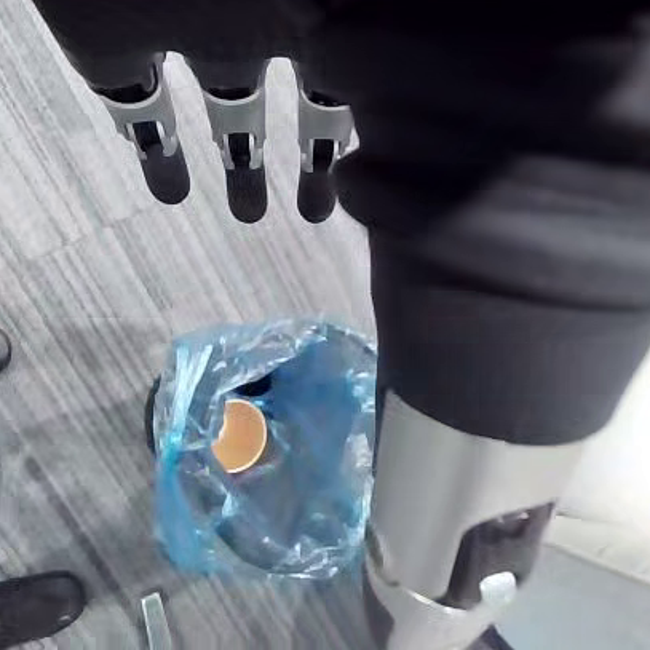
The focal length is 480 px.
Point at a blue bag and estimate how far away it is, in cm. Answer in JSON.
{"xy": [310, 459], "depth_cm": 52.0}
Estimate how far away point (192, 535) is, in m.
0.355
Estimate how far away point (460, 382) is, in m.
0.062
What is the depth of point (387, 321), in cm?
6.7
